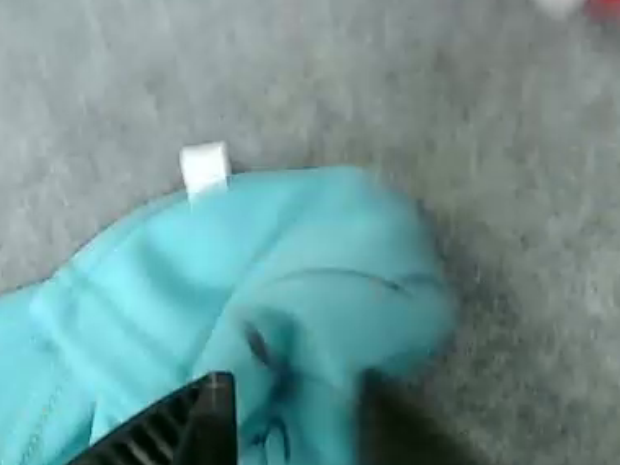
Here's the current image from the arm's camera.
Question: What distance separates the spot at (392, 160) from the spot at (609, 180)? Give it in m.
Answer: About 0.066 metres

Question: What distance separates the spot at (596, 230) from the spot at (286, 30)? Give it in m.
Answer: About 0.117 metres

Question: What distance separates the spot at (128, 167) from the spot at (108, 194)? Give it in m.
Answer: About 0.011 metres

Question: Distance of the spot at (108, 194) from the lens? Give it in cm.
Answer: About 24.2 centimetres

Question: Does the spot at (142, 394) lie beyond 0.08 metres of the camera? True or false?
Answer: True

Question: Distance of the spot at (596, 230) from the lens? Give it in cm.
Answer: About 23.5 centimetres

